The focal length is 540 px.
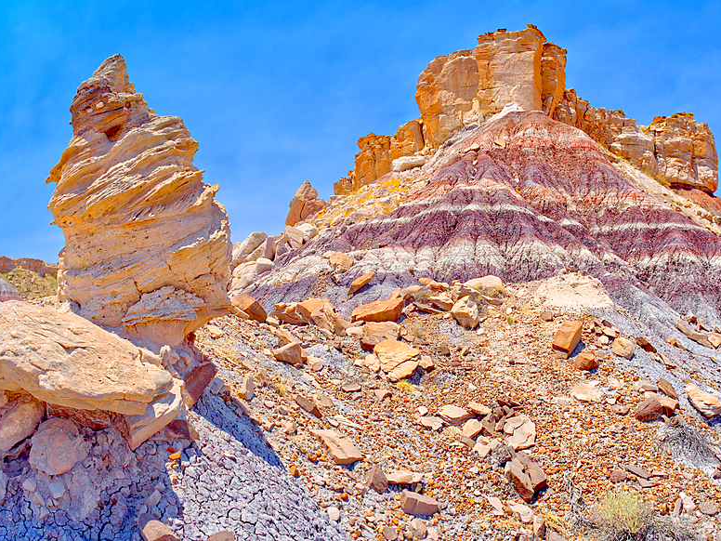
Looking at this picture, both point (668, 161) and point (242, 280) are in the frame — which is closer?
point (242, 280)

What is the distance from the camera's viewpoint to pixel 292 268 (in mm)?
23271

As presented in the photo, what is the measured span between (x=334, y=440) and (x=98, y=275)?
4.26 metres

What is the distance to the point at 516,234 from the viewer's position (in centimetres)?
2363

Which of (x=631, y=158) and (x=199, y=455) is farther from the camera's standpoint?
(x=631, y=158)

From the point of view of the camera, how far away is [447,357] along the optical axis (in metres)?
12.7

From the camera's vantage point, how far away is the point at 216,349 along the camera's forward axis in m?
9.96

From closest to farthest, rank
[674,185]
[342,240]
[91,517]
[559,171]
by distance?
1. [91,517]
2. [342,240]
3. [559,171]
4. [674,185]

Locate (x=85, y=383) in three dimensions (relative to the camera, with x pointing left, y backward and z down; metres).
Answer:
(2.80, -5.66, 1.15)

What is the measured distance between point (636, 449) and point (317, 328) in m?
7.43

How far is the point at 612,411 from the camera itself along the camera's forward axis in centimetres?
999

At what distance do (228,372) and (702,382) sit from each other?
1064 centimetres

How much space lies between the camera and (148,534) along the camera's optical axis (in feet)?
17.7

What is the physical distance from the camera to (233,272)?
2818 centimetres

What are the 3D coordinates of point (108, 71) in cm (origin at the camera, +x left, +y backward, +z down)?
(393, -863, -311)

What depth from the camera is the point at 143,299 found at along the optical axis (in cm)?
805

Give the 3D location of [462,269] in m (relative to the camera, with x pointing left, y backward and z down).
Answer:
(-4.19, -21.77, -0.06)

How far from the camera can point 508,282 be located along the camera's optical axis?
21526 mm

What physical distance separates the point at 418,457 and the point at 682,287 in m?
20.9

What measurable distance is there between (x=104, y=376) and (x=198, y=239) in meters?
2.78

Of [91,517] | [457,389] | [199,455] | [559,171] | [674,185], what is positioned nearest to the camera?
[91,517]

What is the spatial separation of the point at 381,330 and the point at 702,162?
4804 cm

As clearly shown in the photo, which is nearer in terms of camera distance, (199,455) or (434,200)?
(199,455)
